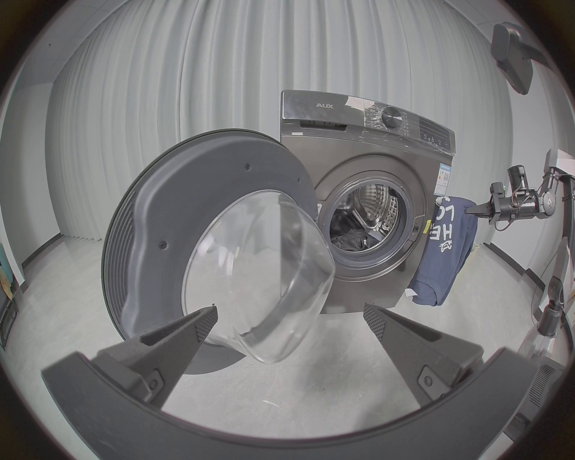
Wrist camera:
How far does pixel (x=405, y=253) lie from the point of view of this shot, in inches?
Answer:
Roughly 20.1 inches.
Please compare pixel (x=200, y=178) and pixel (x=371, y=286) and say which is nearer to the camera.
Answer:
Pixel (x=200, y=178).
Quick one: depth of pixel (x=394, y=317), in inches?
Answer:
Roughly 2.6 inches.
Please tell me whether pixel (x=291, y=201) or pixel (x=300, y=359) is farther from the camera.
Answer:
Pixel (x=300, y=359).
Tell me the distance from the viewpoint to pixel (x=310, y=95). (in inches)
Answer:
Roughly 12.2 inches.
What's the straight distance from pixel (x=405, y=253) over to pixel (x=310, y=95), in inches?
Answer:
Roughly 24.4 inches.
